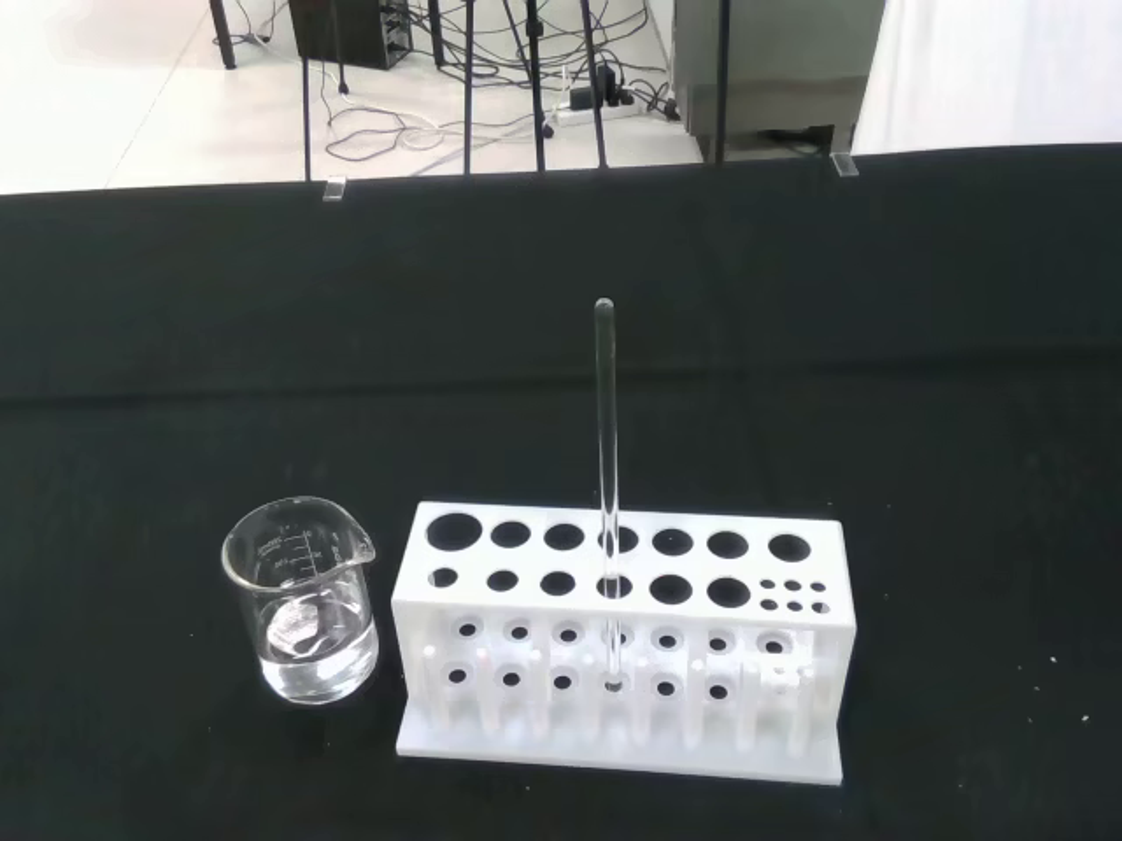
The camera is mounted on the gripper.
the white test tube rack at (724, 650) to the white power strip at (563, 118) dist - 231.5 centimetres
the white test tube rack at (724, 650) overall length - 22.5 centimetres
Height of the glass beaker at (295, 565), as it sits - 9.9 centimetres
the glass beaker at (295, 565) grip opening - 6.1 centimetres
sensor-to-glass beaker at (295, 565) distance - 60.2 centimetres
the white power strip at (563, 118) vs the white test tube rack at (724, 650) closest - the white test tube rack
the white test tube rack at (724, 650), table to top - 8.9 centimetres
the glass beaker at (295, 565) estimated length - 11.2 centimetres
